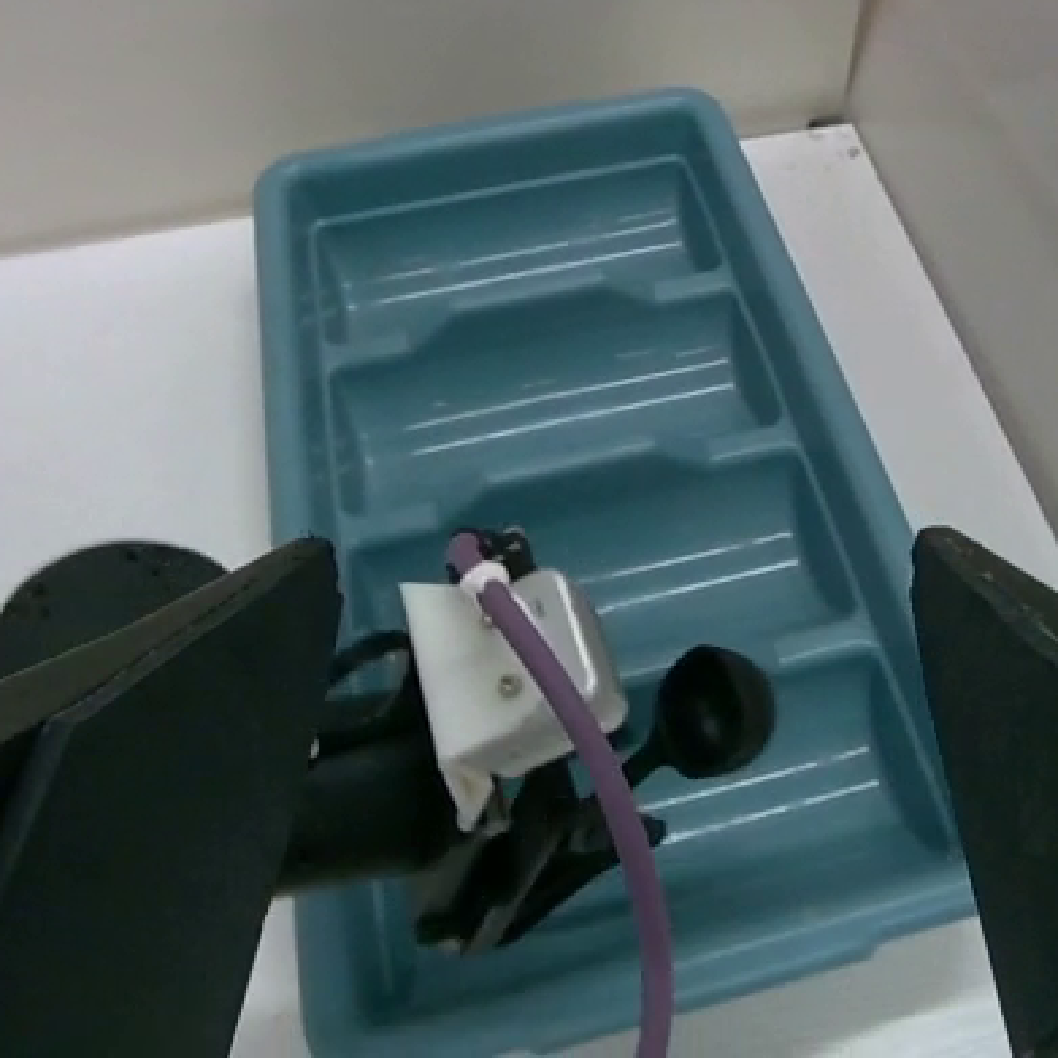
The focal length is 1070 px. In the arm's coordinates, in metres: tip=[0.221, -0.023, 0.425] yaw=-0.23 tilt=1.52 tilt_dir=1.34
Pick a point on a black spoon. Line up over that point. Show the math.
Black spoon: pixel (713, 731)
Going straight down, the gripper lands at: (667, 970)
Offset right in the picture ≈ 0.018 m
Offset up in the picture ≈ 0.063 m
Picture right, in the arm's axes = (cos(yaw), sin(yaw)) = (cos(-0.23), sin(-0.23)) = (0.974, -0.228)
Picture up, in the arm's axes = (-sin(yaw), cos(yaw)) = (0.228, 0.974)
Move = offset right · picture right + offset up · picture up = 0.018 · (0.974, -0.228) + 0.063 · (0.228, 0.974) = (0.032, 0.057) m
Goal = tip + move = (0.221, -0.023) + (0.032, 0.057) = (0.253, 0.034) m
Distance to move = √(0.032² + 0.057²) = 0.065 m
Lined up before moving (within 0.02 m)? 0.065 ≥ 0.02, so no
